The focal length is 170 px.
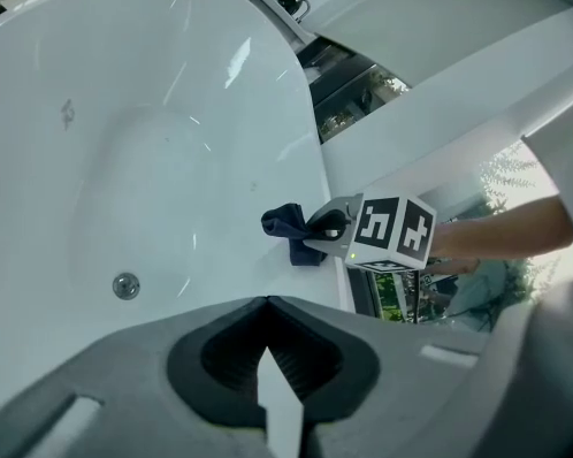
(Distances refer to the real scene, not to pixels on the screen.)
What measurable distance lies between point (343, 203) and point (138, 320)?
1.683 ft

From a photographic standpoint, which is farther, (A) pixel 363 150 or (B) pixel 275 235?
(A) pixel 363 150

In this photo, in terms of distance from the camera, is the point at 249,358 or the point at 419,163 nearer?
the point at 249,358

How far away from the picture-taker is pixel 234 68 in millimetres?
544

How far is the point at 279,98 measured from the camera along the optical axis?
0.56 metres

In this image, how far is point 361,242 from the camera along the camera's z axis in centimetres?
18.9

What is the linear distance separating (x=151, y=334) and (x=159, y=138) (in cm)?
73.2

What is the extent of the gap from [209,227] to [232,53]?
0.74 m

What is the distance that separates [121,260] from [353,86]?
59.55 inches

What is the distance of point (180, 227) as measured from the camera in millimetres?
490

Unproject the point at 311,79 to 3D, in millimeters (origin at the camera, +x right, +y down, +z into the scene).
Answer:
(221, -1151, 1086)

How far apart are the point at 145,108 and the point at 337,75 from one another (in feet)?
3.74

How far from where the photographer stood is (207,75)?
52.1 centimetres

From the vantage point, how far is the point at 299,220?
309 millimetres

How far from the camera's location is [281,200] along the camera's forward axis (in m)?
0.44

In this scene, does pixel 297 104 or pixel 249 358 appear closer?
pixel 249 358

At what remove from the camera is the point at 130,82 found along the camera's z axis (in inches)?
13.43

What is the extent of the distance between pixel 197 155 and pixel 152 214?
319 mm

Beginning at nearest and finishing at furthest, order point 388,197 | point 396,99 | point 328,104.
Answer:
point 388,197
point 396,99
point 328,104

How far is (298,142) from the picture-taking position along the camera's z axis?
46.9 cm

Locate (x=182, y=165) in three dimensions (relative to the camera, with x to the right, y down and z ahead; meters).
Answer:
(-0.388, -0.238, 0.557)

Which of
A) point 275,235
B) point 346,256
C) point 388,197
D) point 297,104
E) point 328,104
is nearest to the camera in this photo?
point 388,197

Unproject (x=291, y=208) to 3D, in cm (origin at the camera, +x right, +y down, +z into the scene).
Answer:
(1.0, -3.6, 30.8)
